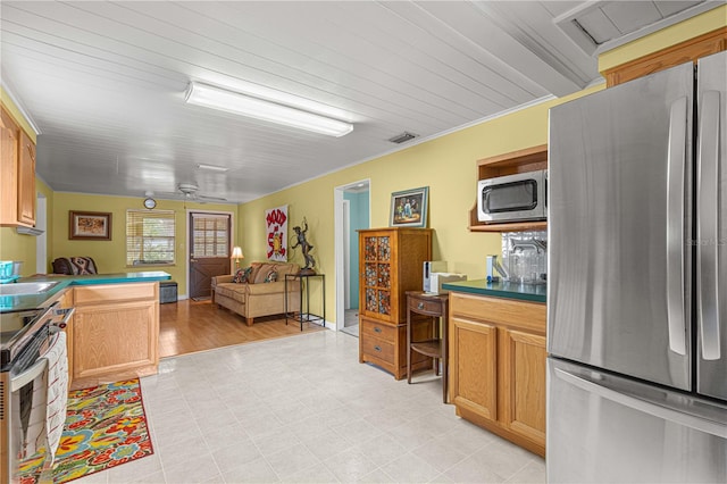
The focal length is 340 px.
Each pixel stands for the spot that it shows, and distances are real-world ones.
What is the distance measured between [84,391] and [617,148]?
4004 mm

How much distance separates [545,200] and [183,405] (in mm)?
3041

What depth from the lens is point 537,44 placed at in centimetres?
189

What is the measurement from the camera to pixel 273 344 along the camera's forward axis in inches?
167

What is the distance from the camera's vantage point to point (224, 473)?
1828 millimetres

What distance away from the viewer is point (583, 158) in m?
1.32

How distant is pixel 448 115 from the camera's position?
2906 mm

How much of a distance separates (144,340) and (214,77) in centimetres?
249

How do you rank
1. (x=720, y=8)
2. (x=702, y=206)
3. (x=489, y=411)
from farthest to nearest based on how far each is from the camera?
(x=489, y=411) → (x=720, y=8) → (x=702, y=206)

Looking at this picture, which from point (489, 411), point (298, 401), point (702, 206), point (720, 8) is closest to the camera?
point (702, 206)

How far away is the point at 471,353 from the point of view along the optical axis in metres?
2.26

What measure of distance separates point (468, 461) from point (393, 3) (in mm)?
2400

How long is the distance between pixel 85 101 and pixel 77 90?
0.67ft

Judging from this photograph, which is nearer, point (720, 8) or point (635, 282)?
point (635, 282)

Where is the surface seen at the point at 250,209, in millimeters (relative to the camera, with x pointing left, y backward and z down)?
(2683, -8047, -769)

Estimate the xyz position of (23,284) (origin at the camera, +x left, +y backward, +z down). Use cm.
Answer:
(275, -274, 34)

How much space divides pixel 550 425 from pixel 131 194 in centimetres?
824

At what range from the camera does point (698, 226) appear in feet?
3.35

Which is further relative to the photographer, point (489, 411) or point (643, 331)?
point (489, 411)

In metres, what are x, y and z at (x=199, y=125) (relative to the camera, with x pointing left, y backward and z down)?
(1.50, -3.09, -1.06)

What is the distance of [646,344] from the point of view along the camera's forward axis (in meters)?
1.14

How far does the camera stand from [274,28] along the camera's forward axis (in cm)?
174
